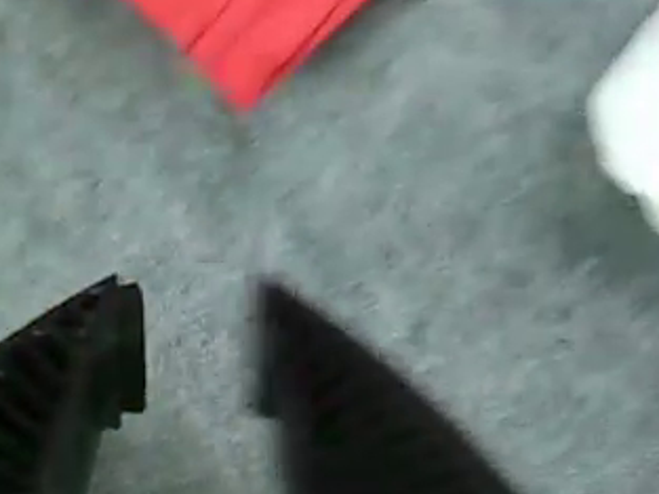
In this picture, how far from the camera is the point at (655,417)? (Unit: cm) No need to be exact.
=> 28 cm, roughly.
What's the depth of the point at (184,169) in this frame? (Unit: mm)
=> The camera is 230 mm from the point at (184,169).
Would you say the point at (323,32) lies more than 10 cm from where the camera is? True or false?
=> True.
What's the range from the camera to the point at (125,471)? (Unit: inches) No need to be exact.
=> Roughly 10 in.
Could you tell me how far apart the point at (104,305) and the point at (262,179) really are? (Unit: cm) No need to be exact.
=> My estimate is 11 cm.
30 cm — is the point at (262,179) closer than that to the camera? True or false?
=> True.
